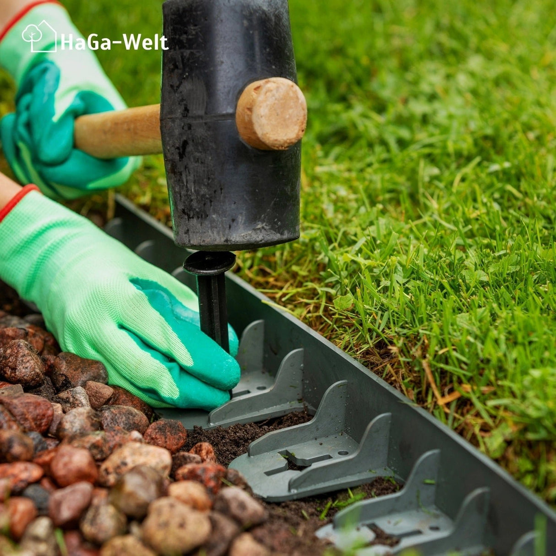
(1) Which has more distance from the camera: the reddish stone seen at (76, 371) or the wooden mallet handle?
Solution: reddish stone
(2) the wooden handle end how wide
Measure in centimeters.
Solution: 3.7
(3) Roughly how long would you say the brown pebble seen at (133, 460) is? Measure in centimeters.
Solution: 3.7
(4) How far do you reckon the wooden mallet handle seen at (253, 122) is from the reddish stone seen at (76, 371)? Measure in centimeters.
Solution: 19.0
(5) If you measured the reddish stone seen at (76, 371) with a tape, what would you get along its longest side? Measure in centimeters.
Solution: 3.3
